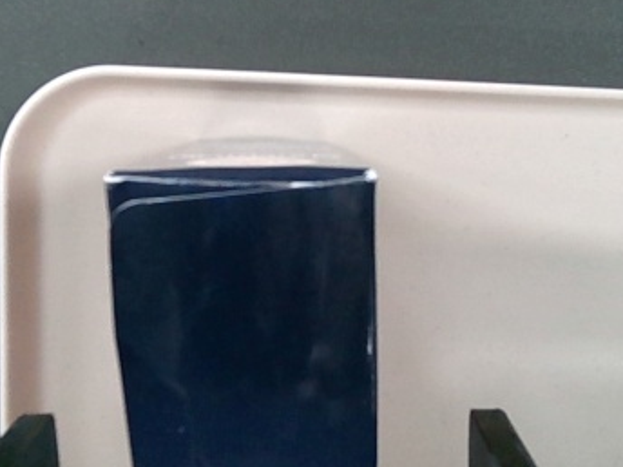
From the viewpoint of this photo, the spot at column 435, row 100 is twenty-two centimetres away.
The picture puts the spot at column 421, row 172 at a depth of twenty-three centimetres.
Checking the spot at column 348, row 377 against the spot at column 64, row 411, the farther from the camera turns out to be the spot at column 64, row 411.
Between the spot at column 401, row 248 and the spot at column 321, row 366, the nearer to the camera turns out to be the spot at column 321, row 366.
